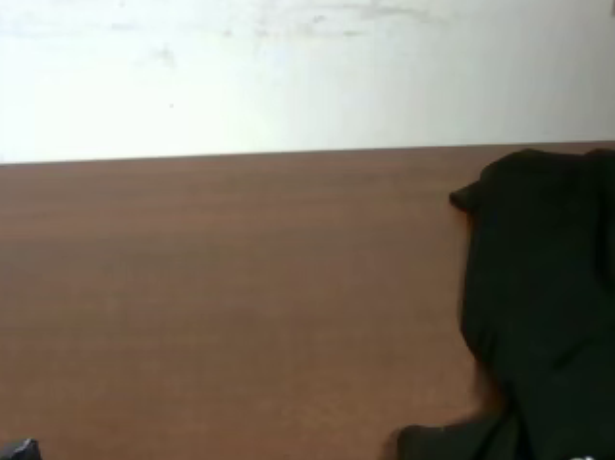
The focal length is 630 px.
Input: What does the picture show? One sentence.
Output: A crumpled dark cloth lies on the right side of a brown wooden surface, with a scuffed white surface behind it.
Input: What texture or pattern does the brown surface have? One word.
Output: Woodgrain
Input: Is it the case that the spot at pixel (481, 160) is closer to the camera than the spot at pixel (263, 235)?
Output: Nope
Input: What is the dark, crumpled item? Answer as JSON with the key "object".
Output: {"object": "cloth"}
